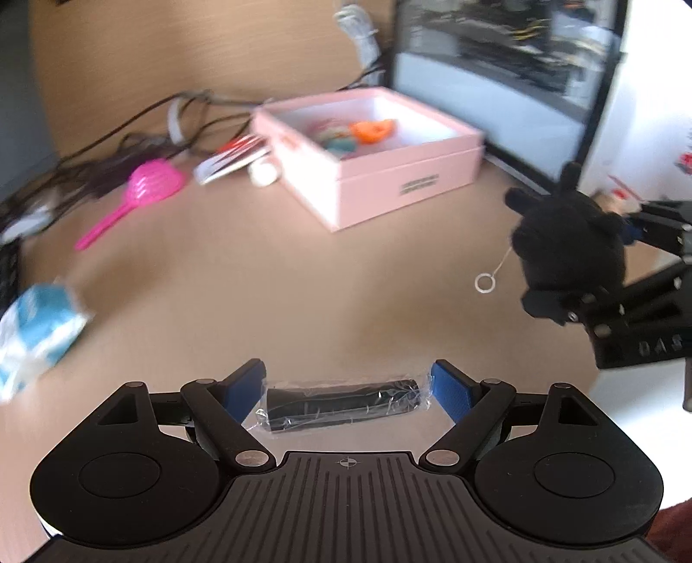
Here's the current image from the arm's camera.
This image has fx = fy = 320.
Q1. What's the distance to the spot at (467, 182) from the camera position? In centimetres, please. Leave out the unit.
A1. 35.9

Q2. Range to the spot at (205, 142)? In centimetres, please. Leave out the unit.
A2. 41.8

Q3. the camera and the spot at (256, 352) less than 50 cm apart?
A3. yes

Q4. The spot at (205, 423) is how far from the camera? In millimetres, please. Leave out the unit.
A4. 72

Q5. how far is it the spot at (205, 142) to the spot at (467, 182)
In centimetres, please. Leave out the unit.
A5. 37.3

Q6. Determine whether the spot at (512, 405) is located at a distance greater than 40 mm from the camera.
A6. yes

